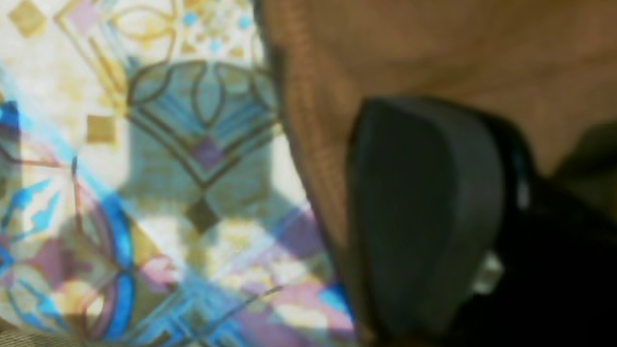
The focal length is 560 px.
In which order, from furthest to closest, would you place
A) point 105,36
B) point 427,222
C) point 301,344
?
point 301,344 > point 105,36 > point 427,222

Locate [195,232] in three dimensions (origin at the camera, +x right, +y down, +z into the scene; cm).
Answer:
(-3.0, 1.6, 14.3)

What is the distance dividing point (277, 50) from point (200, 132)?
0.028 metres

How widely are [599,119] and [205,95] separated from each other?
85 millimetres

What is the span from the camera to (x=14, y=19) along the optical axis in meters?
0.127

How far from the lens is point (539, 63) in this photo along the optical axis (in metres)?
0.134

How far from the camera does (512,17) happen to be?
0.132 meters

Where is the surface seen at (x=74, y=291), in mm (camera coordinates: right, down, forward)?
(-66, 33, 147)

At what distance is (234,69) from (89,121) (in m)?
0.040

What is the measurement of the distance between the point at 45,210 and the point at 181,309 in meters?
0.046

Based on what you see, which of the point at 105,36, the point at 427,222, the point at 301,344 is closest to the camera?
the point at 427,222

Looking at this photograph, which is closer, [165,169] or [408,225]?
[408,225]

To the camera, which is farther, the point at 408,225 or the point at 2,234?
the point at 2,234

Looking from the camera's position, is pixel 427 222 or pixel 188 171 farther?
pixel 188 171

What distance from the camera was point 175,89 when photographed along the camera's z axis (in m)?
0.133

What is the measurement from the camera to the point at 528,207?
7.3cm

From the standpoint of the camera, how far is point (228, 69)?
0.132m

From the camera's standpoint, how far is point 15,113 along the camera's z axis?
0.437 feet

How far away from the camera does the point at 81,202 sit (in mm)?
140

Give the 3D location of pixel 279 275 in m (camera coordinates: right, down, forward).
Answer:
(-0.008, 0.027, 0.147)

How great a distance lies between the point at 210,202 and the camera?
0.463ft

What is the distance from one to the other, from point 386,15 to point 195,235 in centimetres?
7.1

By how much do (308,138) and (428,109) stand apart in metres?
0.052
